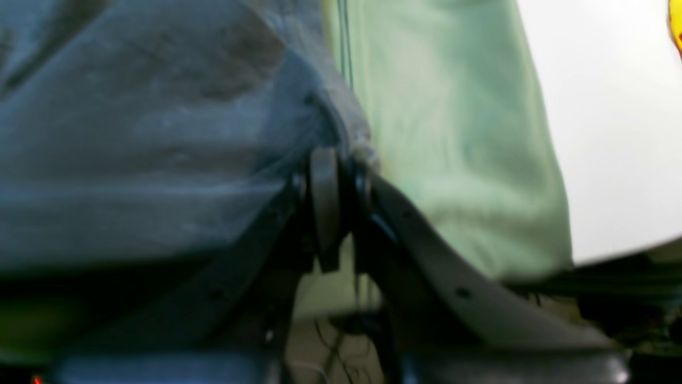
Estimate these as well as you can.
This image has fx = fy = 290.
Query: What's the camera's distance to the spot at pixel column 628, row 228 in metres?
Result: 0.260
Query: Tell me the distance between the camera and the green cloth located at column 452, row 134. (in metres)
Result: 0.221
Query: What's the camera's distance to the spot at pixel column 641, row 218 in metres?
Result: 0.270
